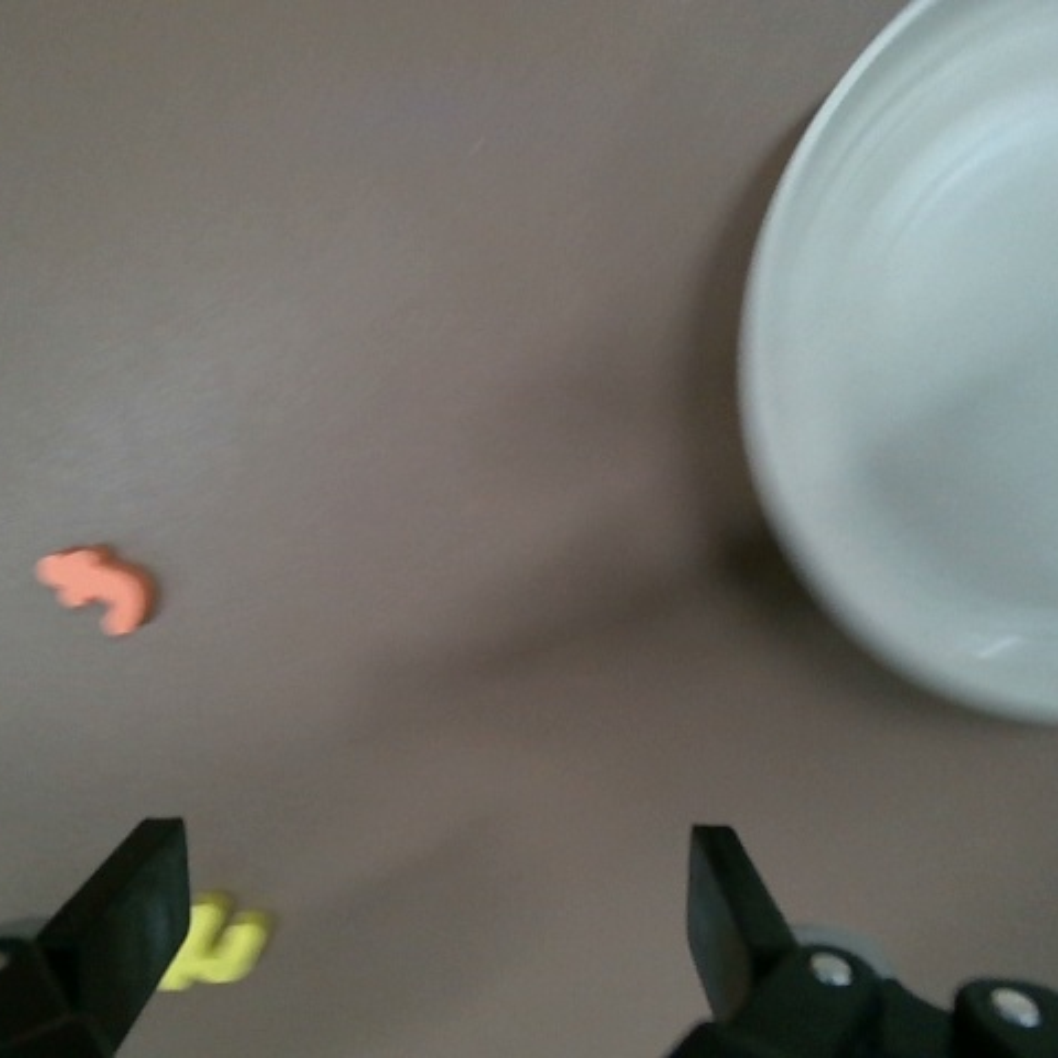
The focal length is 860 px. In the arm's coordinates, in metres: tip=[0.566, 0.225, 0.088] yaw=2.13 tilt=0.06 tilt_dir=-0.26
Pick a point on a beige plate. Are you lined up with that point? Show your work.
Beige plate: at (1026, 375)
Going straight down, the gripper lands at: (475, 684)
Error right in the image: about 0.151 m
Error up in the image: about 0.090 m
Image right, in the arm's axes = (cos(yaw), sin(yaw)) = (cos(2.13), sin(2.13)) = (-0.531, 0.848)
Image up, in the arm's axes = (-sin(yaw), cos(yaw)) = (-0.848, -0.531)
Move = error right * image right + error up * image up = 0.151 * (-0.531, 0.848) + 0.090 * (-0.848, -0.531) = (-0.157, 0.080) m
Goal = tip + move = (0.566, 0.225) + (-0.157, 0.080) = (0.409, 0.305) m
Length of the move = sqrt((-0.157)^2 + 0.080^2) = 0.176 m
Lined up (within 0.02 m)? 0.176 >= 0.02, so no
